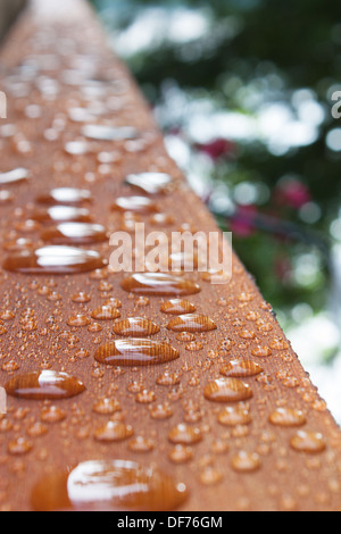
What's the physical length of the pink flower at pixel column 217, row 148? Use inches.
1.8
